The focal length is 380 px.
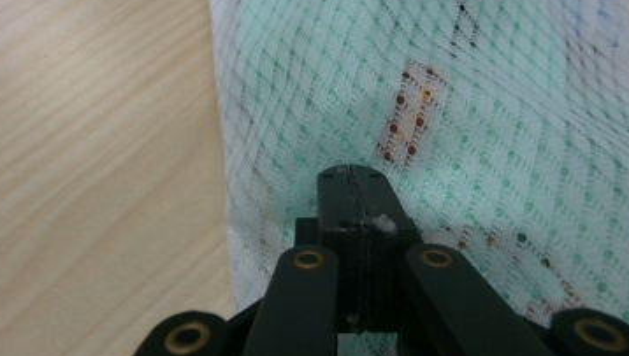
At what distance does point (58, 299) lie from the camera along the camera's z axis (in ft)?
0.390

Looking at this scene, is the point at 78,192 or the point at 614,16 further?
the point at 614,16

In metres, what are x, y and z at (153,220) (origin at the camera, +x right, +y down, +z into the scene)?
(-0.054, 0.014, 0.129)

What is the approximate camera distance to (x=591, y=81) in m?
0.151

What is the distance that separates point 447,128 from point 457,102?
0.012 m

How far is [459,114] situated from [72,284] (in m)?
0.139

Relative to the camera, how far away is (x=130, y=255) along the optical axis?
124 mm

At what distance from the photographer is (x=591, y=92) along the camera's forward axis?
0.150m

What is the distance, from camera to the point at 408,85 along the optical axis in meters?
0.139

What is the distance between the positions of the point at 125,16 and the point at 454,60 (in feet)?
0.465

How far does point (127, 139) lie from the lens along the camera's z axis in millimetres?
142

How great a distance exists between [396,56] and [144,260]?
11.4 cm

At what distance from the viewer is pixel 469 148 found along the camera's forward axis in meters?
0.126

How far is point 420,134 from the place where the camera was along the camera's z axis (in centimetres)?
13.0

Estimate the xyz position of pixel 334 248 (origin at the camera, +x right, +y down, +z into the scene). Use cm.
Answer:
(0.4, 1.5, 8.0)

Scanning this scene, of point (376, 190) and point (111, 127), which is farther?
point (111, 127)

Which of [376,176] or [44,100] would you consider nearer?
[376,176]
